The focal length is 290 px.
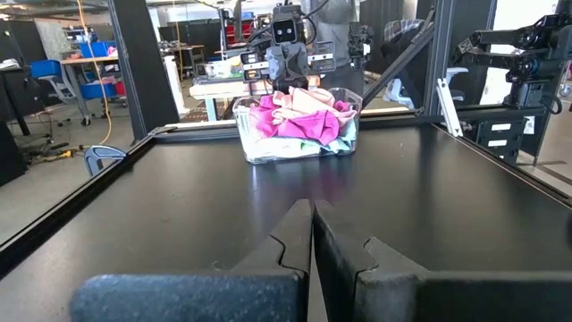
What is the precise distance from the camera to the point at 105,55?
4337 mm

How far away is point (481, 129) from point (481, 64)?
236mm

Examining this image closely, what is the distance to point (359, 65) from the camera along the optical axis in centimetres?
165.7

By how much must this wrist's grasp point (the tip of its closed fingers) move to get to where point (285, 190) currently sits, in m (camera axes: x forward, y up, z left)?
(0.363, -0.025, 0.015)

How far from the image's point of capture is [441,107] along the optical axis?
70.3cm

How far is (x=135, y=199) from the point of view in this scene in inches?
19.26

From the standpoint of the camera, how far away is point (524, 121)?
0.710 metres

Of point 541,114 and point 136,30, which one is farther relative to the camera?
point 136,30

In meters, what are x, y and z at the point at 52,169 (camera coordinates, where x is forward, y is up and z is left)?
(3.081, -0.062, 2.541)

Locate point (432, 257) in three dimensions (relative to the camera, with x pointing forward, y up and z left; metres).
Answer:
(0.313, -0.102, -0.157)

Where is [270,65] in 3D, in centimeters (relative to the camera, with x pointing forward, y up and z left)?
(52.5, 17.8, 3.3)

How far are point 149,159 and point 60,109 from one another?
544.0cm

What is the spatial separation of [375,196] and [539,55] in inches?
21.63

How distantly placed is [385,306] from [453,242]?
1.112ft

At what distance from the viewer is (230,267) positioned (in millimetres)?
323

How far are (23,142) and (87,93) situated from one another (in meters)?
1.250

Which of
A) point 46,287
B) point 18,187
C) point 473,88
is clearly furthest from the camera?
point 18,187

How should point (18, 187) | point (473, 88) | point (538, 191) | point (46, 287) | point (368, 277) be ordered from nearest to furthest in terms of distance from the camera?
point (368, 277)
point (46, 287)
point (538, 191)
point (473, 88)
point (18, 187)

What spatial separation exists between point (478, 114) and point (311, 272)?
0.639 metres

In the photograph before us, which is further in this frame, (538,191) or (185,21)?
(185,21)

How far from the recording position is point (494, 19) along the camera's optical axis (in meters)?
2.594

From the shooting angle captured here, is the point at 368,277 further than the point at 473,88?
No

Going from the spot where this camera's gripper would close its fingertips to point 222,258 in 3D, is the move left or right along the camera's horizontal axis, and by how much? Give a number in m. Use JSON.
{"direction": "left", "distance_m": 0.087}

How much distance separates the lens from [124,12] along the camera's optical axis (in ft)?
9.509

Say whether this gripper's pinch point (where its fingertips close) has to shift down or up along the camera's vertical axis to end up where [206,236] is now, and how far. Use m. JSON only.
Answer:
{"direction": "down", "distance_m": 0.076}

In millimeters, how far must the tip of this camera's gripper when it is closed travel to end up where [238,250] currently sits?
264

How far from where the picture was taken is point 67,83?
438.6cm
